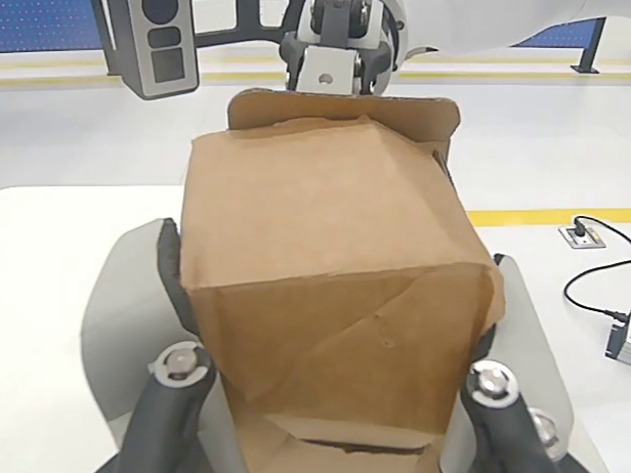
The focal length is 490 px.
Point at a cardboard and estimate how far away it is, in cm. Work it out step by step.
Position in the image: (343, 285)
Opposite edges: (190, 297), (501, 281)
Size in pixels = √((501 − 190)² + (297 − 281)²) = 311 px
True size ≈ 6.4 cm
Depth = focal length × true size ÷ size in pixels = 490 × 6.4 ÷ 311 = 10.1 cm
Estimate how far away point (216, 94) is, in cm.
257.7
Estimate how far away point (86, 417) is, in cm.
36.2
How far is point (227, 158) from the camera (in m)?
0.137
